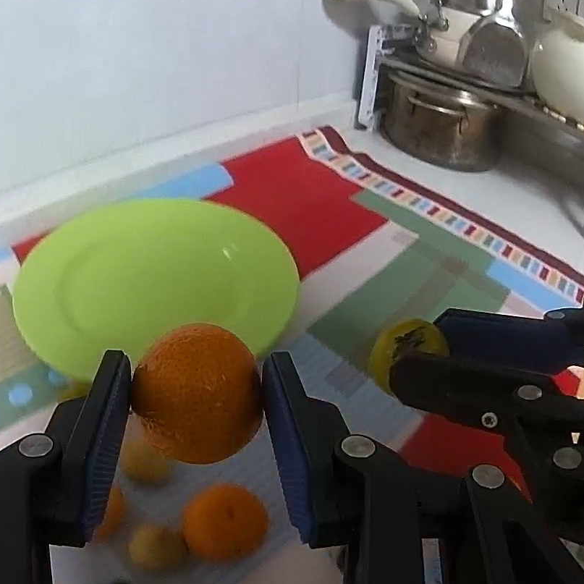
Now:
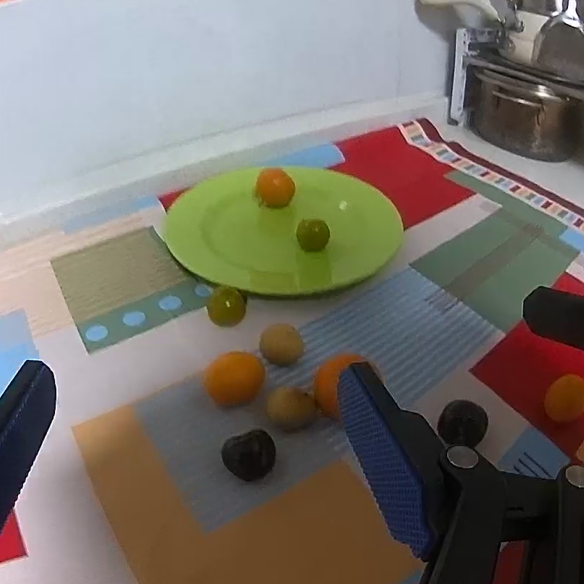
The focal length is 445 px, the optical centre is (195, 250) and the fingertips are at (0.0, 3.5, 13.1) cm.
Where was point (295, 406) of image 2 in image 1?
[161, 552]
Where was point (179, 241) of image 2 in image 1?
[29, 312]
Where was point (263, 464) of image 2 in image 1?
out of view
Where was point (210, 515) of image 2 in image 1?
out of view
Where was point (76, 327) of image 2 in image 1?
out of view
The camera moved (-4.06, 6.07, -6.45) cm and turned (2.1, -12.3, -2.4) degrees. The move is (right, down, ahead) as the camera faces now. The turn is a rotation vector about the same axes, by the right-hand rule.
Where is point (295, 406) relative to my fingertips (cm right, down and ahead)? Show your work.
Match in image 1: (161, 552)
Lens distortion: too large to triangulate
Depth ~ 23.0 cm
Right of the camera ~ 5.5 cm
Down from the camera ~ 8.6 cm
From the fingertips = (right, down, depth) - fingertips = (5.5, 8.6, 23.0) - (0.0, 3.5, 13.1) = (5.5, 5.1, 9.9) cm
Between the fingers? no
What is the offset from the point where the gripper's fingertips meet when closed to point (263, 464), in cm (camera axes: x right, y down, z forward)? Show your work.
Match in image 1: out of view, so can't triangulate
Depth ~ 20.9 cm
Right of the camera ~ 3.5 cm
Down from the camera ~ 11.0 cm
From the fingertips = (right, down, depth) - fingertips = (3.5, 11.0, 20.9) - (0.0, 3.5, 13.1) = (3.5, 7.5, 7.8) cm
Between the fingers? no
